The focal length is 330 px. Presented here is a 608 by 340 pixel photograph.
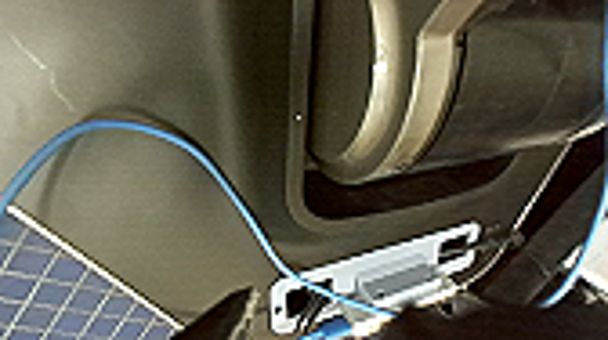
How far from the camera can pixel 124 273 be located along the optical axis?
0.630 ft

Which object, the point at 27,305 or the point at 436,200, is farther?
the point at 27,305

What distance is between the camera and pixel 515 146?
17.1cm

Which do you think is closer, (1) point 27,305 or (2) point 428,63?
(2) point 428,63

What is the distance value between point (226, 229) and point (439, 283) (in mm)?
190

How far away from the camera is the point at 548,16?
136 millimetres

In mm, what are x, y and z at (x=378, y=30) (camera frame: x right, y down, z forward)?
(29, -54, 118)

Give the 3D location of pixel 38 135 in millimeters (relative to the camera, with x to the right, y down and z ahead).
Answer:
(-125, -20, 154)

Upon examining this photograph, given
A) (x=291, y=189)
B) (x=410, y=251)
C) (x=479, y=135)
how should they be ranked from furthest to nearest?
(x=410, y=251), (x=291, y=189), (x=479, y=135)

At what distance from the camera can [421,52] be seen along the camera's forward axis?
0.112 meters

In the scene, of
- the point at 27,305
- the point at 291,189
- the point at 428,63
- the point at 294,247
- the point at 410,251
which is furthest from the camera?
the point at 27,305

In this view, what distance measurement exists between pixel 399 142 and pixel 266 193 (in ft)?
0.322

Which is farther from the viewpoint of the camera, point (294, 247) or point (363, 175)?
point (294, 247)

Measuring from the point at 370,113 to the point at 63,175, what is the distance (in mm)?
153

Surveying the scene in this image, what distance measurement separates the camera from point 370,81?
12.6cm

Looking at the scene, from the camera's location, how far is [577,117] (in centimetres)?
17.1

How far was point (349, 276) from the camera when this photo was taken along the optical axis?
267mm

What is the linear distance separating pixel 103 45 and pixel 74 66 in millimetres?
17

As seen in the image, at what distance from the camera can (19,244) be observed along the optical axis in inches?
18.31

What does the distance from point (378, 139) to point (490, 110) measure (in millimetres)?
50

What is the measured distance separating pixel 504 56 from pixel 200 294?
0.707ft

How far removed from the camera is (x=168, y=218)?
0.630 feet

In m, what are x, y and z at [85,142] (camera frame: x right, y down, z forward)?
(-0.107, -0.018, 0.162)
